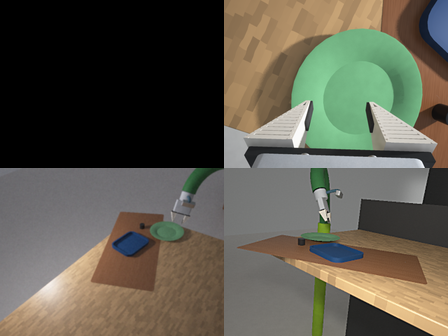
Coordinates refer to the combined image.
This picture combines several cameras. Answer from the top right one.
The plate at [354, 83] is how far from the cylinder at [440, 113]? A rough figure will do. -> 15 cm
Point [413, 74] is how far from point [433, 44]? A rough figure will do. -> 6 cm
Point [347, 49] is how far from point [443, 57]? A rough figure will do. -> 16 cm
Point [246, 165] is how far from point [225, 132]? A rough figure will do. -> 29 cm
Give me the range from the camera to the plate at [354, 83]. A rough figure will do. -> 21 cm
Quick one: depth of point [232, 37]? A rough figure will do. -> 17 cm
